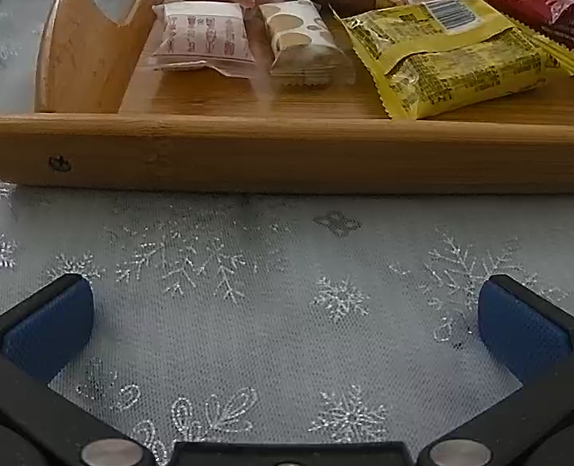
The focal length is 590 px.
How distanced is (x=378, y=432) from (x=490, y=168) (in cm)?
9.4

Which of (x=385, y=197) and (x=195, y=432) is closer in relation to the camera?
(x=195, y=432)

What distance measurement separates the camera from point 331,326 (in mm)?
150

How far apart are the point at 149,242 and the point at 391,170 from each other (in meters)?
0.075

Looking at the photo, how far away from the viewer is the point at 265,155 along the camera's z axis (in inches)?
6.86

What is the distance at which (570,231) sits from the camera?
17.6 cm

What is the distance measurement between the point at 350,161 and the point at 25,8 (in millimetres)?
212

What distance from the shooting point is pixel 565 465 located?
59 millimetres

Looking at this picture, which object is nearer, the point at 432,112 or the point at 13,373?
the point at 13,373

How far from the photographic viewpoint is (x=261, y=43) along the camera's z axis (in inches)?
9.49

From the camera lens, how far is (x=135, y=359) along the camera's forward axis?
0.140 metres

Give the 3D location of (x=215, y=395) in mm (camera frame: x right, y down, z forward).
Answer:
(-16, 38, 134)

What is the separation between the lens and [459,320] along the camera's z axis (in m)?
0.150

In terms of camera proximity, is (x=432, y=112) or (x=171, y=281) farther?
(x=432, y=112)

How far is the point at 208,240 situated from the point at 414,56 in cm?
11.2

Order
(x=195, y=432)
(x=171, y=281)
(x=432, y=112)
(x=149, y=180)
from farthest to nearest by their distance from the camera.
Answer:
1. (x=432, y=112)
2. (x=149, y=180)
3. (x=171, y=281)
4. (x=195, y=432)

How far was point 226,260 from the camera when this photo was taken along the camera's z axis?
0.166 meters

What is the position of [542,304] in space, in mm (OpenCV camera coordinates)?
(52, 16, 114)

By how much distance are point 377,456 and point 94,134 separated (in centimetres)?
13.5

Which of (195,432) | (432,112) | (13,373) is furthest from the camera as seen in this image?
(432,112)

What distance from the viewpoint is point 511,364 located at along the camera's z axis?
12.1 centimetres

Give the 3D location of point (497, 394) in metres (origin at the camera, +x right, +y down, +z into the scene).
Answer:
(0.050, 0.040, 0.133)

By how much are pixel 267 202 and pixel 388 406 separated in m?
0.077
